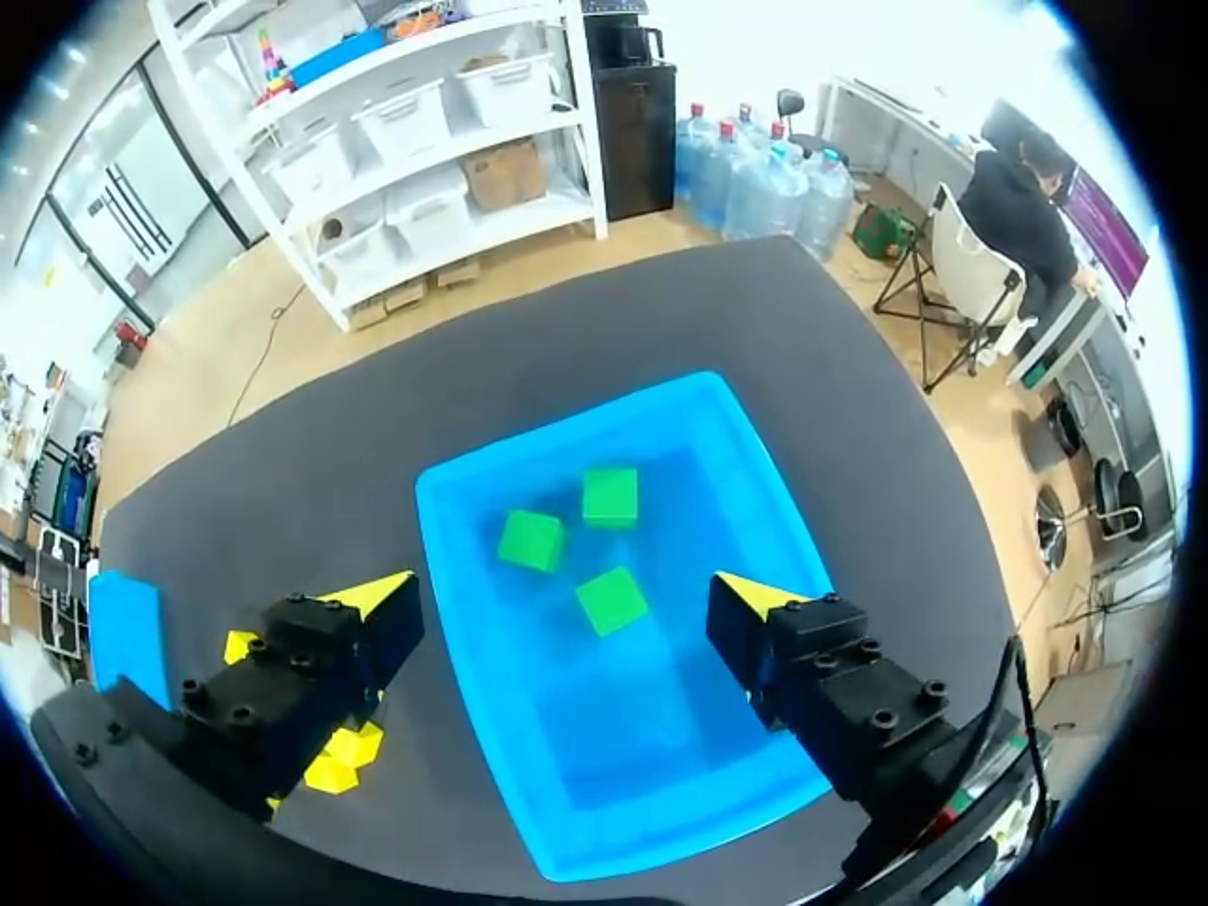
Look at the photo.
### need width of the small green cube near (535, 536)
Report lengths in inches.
Approximately 1.3 inches.

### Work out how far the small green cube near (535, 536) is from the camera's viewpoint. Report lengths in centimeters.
Approximately 21.4 centimeters.

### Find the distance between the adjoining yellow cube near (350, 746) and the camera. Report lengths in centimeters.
Approximately 16.3 centimeters.

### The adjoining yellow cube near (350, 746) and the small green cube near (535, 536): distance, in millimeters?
Approximately 192 millimeters.

